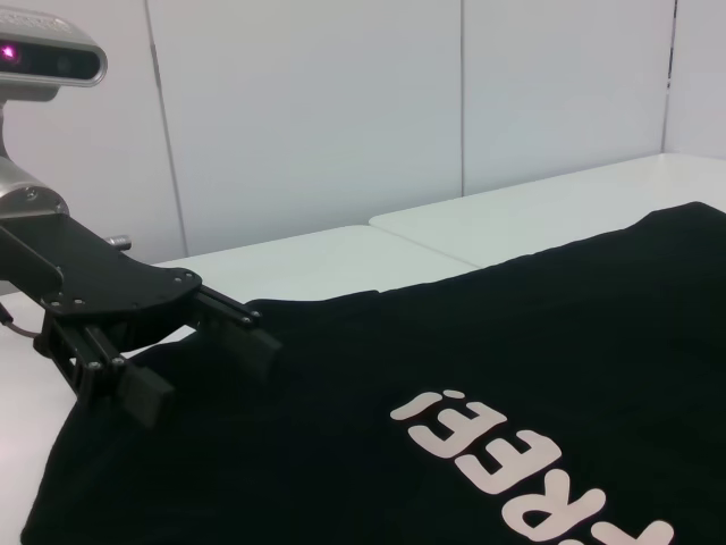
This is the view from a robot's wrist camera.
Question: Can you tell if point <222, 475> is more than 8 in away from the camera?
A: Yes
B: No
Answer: A

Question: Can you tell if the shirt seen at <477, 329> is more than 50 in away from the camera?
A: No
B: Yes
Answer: A

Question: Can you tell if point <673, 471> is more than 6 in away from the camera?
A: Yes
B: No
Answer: A

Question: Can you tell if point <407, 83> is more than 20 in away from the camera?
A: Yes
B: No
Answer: A

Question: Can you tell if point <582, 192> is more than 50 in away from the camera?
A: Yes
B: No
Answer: B

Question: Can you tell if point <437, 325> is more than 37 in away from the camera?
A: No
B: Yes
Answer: A

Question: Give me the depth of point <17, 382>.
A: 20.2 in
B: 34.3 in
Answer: A

